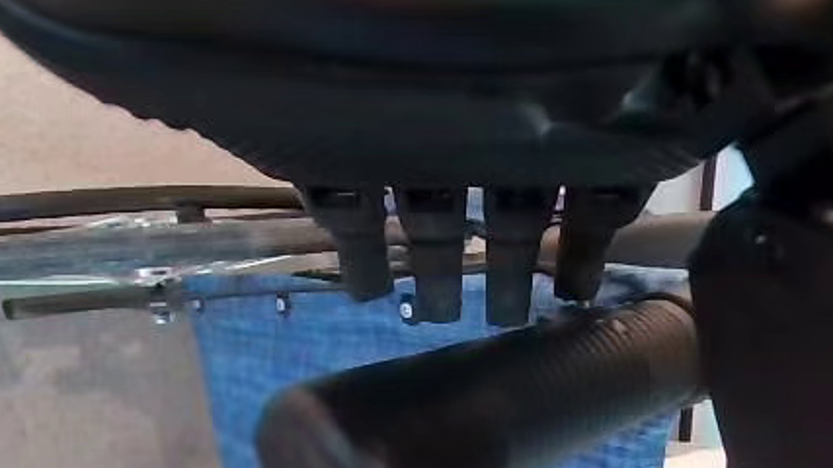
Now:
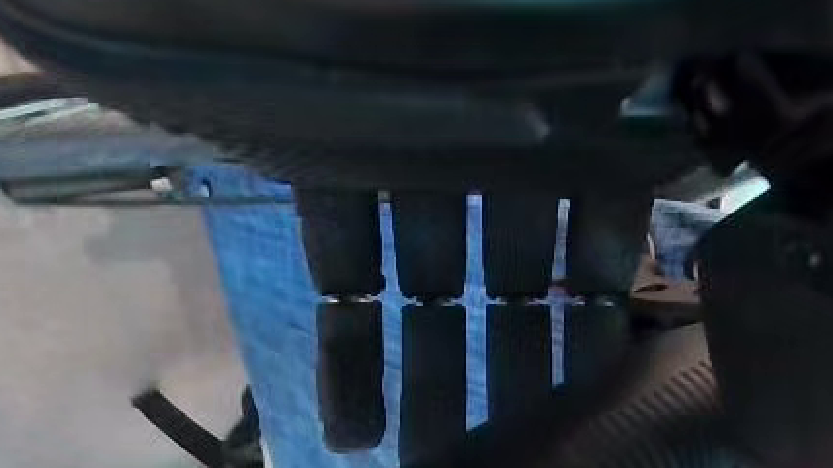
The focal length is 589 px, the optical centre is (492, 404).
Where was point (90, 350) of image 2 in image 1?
out of view
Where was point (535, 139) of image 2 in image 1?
on the gripper
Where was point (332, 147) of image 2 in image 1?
on the gripper
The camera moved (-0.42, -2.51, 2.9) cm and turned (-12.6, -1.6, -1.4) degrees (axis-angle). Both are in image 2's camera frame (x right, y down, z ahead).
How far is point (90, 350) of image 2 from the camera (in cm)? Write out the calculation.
Match in image 1: out of view, so can't triangulate
Depth ≈ 66.7 cm
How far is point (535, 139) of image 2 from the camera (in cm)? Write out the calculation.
Match in image 1: it moves with the camera, so can't triangulate
Depth ≈ 6.5 cm
